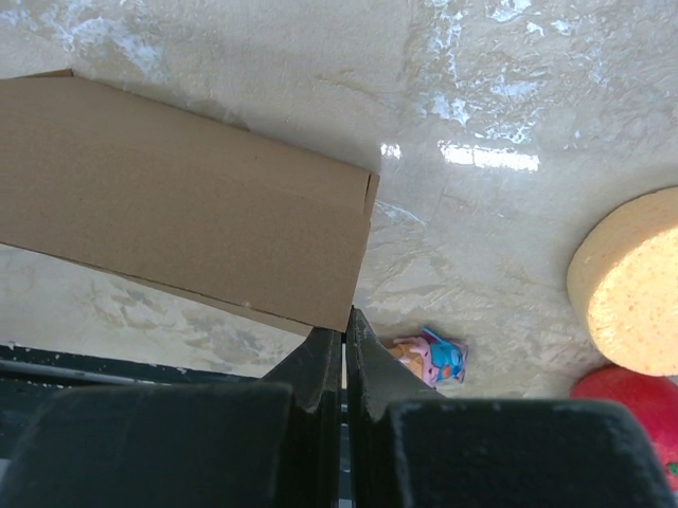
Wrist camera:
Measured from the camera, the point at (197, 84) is 22 centimeters away.
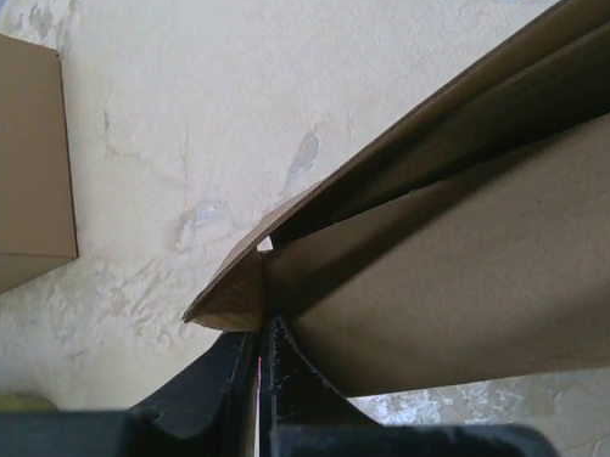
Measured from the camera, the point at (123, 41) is 36 centimeters away.
